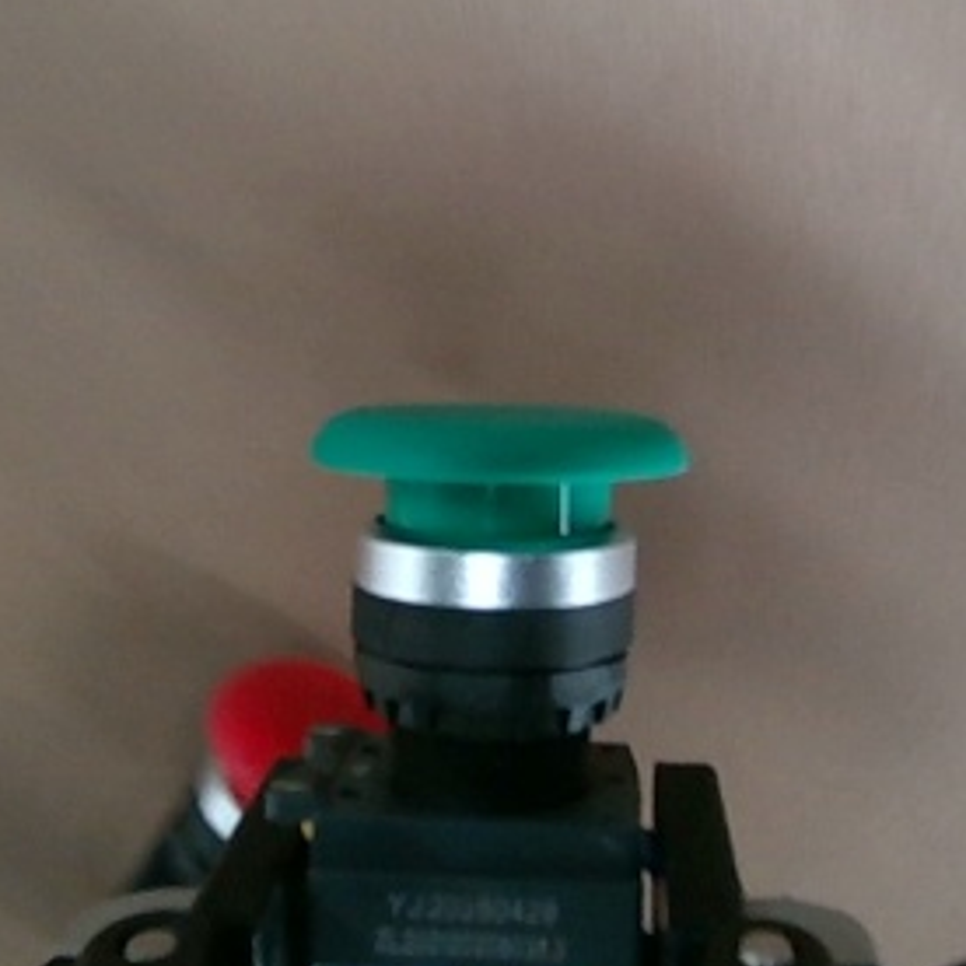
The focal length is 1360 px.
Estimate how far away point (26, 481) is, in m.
0.236
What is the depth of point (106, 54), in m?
0.221
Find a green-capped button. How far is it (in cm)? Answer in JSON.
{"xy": [484, 477], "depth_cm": 12.7}
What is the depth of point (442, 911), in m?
0.130
